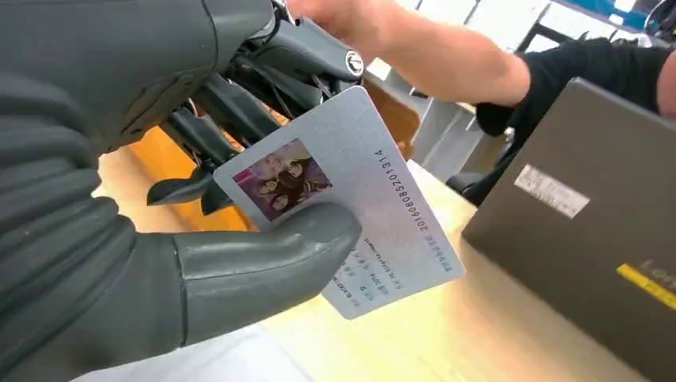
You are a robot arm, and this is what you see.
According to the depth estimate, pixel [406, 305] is 32.6 centimeters from the camera.
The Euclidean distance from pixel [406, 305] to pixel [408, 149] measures 14.7 centimeters.
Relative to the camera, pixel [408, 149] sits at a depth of 31.6 centimeters.
